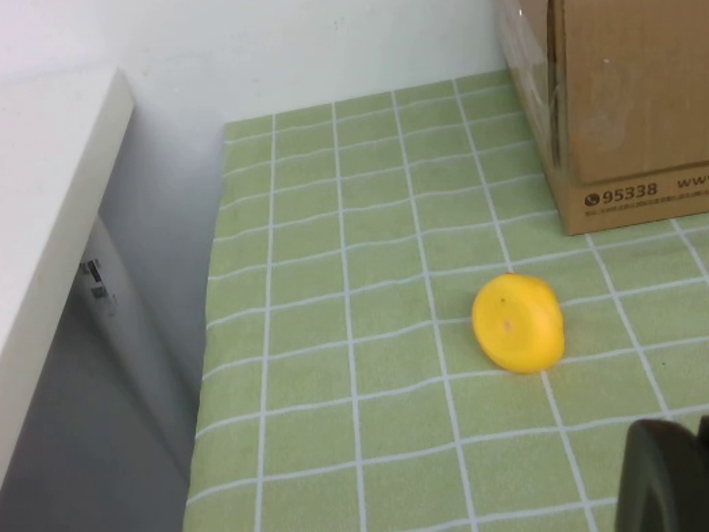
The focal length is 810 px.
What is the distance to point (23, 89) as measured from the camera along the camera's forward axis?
26.67 inches

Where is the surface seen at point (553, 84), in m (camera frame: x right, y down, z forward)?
(0.108, -0.099, 0.444)

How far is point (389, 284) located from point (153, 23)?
310 mm

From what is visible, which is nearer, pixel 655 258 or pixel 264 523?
pixel 264 523

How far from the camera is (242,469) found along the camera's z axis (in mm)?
414

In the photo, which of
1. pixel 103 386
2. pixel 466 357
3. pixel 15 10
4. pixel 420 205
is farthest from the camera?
pixel 103 386

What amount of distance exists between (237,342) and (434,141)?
0.760 ft

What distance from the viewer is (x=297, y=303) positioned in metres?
0.507

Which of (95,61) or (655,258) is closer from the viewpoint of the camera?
(655,258)

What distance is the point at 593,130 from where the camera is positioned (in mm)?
440

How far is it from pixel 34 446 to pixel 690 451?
86.2cm

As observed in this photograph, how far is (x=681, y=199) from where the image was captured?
471 mm

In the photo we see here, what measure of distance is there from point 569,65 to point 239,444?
0.259 metres

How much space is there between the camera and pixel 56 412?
32.50 inches

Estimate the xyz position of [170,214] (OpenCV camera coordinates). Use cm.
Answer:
(-17.2, -4.9, 76.8)

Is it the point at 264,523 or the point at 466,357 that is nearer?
the point at 264,523

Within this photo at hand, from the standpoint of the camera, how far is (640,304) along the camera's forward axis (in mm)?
439

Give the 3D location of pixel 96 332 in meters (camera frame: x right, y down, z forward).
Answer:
(-0.236, 0.061, 0.752)

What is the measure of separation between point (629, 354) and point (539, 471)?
0.280 ft

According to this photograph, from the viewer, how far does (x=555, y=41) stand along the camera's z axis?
42.0 centimetres

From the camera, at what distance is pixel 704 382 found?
0.391 metres

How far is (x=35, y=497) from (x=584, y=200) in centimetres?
71.4

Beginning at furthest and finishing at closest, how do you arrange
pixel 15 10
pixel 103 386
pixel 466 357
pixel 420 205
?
pixel 103 386, pixel 15 10, pixel 420 205, pixel 466 357
